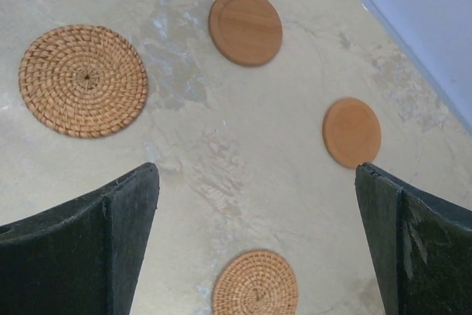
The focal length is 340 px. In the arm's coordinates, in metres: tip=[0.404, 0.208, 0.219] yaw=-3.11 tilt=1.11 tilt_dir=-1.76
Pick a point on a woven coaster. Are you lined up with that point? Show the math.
Woven coaster: pixel (82, 69)
Where the gripper would land, going straight down: (176, 182)
Offset right in the picture ≈ -0.093 m
Offset up in the picture ≈ 0.102 m
Picture right, in the arm's axes = (cos(yaw), sin(yaw)) = (cos(-3.11), sin(-3.11)) = (-1.000, -0.032)
Picture up, in the arm's axes = (-sin(yaw), cos(yaw)) = (0.032, -1.000)
Move = offset right × picture right + offset up × picture up = -0.093 × (-1.000, -0.032) + 0.102 × (0.032, -1.000) = (0.096, -0.099) m
Goal = tip + move = (0.404, 0.208) + (0.096, -0.099) = (0.500, 0.109) m
Distance to move = √(0.096² + (-0.099)²) = 0.138 m
Lined up (within 0.02 m)? 0.138 ≥ 0.02, so no
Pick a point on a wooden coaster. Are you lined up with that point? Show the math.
Wooden coaster: pixel (243, 17)
Where the gripper would land, going straight down: (176, 182)
Offset right in the picture ≈ 0.066 m
Offset up in the picture ≈ 0.186 m
Picture right, in the arm's axes = (cos(yaw), sin(yaw)) = (cos(-3.11), sin(-3.11)) = (-1.000, -0.032)
Picture up, in the arm's axes = (-sin(yaw), cos(yaw)) = (0.032, -1.000)
Move = offset right × picture right + offset up × picture up = 0.066 × (-1.000, -0.032) + 0.186 × (0.032, -1.000) = (-0.060, -0.188) m
Goal = tip + move = (0.404, 0.208) + (-0.060, -0.188) = (0.344, 0.020) m
Distance to move = √((-0.060)² + (-0.188)²) = 0.197 m
Lined up (within 0.02 m)? 0.197 ≥ 0.02, so no
